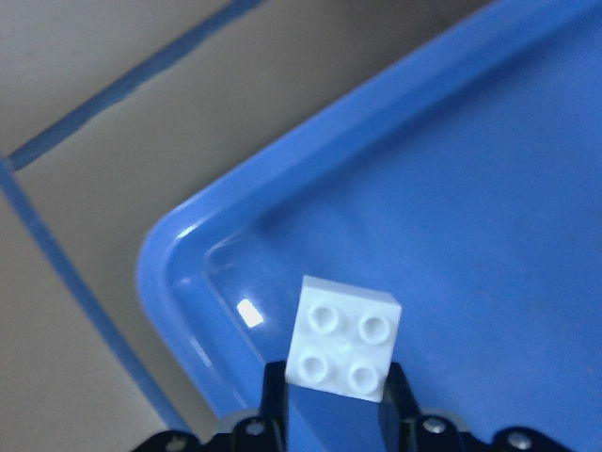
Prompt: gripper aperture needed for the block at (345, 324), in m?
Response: approximately 0.033 metres

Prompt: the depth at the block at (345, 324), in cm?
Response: approximately 13.9 centimetres

